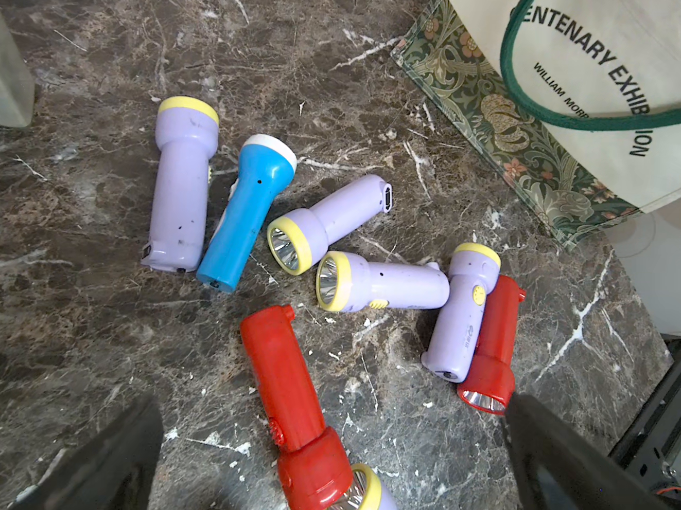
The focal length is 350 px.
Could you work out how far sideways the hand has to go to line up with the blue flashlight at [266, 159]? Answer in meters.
For the blue flashlight at [266, 159]: 0.051m left.
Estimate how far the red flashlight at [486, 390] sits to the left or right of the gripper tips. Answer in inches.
Looks like 5.1in right.
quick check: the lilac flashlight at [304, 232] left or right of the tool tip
Pretty sure it's left.
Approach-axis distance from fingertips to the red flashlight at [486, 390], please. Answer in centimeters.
Roughly 13.6cm.
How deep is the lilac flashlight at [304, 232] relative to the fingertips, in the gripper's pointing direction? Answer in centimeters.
Still 16.9cm.
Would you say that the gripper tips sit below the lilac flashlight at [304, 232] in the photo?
Yes.
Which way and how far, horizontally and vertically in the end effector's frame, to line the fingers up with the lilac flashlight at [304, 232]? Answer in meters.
Move the gripper 0.021m left and 0.038m down.
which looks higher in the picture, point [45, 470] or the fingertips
In the picture, the fingertips appear higher than point [45, 470].
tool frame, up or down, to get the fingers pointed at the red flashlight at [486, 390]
It's down.
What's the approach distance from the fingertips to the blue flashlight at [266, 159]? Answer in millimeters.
Something like 200mm.
